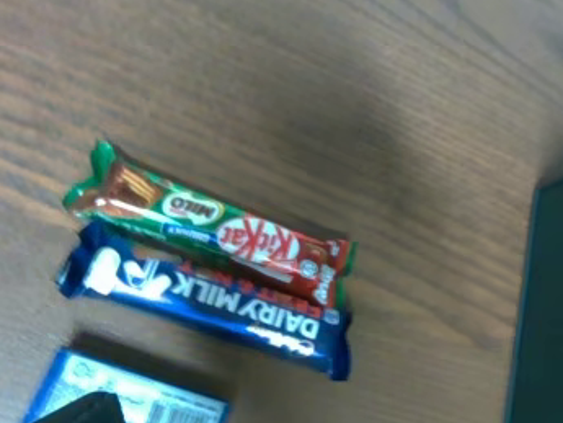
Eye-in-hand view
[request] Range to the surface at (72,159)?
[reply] The surface at (72,159) lies at roughly 27.9 centimeters from the camera.
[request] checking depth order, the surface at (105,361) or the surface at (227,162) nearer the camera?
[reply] Between the surface at (227,162) and the surface at (105,361), the nearer to the camera turns out to be the surface at (105,361).
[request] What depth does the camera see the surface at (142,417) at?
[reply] The distance between the lens and the surface at (142,417) is 23.1 centimeters.
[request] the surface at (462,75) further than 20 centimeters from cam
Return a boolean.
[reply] true
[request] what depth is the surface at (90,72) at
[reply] The range from the camera to the surface at (90,72) is 29.4 centimeters.
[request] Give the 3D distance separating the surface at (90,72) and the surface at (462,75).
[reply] The 3D distance between the surface at (90,72) and the surface at (462,75) comes to 23.2 centimeters.
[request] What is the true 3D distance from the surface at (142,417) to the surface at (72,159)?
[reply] Between the surface at (142,417) and the surface at (72,159), the distance is 12.9 centimeters.
